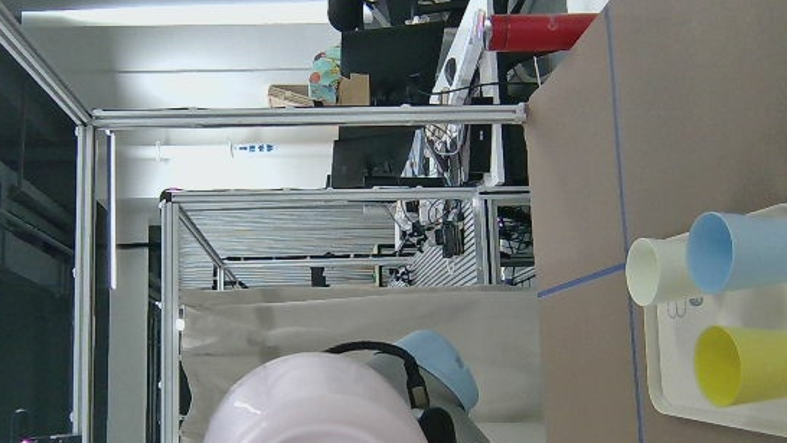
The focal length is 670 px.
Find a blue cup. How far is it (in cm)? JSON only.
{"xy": [737, 251], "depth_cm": 58.4}
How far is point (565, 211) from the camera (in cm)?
119.3
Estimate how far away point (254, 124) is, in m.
1.372
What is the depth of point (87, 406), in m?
1.287
